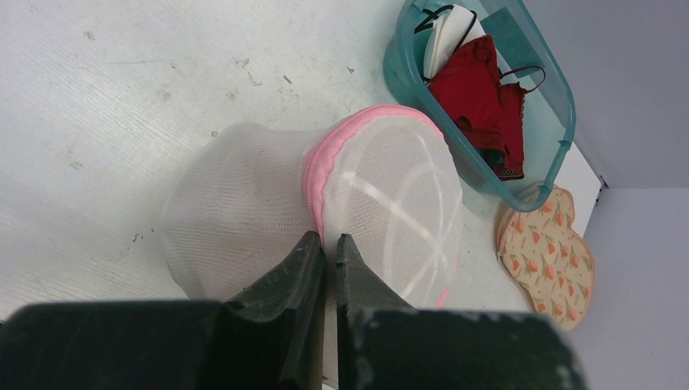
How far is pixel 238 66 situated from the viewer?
38.9cm

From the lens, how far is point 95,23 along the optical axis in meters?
0.322

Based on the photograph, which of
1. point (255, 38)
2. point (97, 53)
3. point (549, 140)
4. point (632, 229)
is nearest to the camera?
point (97, 53)

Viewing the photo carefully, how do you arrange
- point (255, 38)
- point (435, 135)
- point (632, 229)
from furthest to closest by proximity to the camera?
1. point (632, 229)
2. point (255, 38)
3. point (435, 135)

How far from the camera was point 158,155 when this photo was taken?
35.0 cm

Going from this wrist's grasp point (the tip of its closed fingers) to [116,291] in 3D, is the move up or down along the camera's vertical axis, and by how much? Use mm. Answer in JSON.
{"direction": "down", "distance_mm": 71}

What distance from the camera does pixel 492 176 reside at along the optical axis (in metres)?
0.480

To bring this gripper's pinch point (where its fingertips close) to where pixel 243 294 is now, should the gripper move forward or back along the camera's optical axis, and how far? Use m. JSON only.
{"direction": "back", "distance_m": 0.068}

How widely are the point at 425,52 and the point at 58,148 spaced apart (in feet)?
1.394

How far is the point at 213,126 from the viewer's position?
0.376 m

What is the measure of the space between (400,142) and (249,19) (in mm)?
314

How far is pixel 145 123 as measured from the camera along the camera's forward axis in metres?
0.343

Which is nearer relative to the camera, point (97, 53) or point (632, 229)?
point (97, 53)

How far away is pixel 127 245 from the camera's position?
33.8 cm

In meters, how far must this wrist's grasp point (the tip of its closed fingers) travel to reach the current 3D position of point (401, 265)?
0.041

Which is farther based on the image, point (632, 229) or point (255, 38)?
point (632, 229)

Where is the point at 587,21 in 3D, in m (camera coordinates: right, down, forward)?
(0.394, -0.287, 0.560)

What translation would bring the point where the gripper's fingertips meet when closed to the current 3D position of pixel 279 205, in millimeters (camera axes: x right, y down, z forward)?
(-23, -14, 10)

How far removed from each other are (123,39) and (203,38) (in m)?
0.074

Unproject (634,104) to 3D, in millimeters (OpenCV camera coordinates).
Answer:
(535, -174, 638)

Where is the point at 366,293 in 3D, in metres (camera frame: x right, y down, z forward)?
(0.006, 0.022, 0.082)

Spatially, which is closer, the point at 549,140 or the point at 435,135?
the point at 435,135

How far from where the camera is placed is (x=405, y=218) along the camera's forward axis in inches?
6.67

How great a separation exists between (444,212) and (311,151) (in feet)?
0.276

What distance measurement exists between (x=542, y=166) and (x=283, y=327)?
0.649 meters

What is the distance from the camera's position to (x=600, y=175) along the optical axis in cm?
83.6

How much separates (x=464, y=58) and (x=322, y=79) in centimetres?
19.9
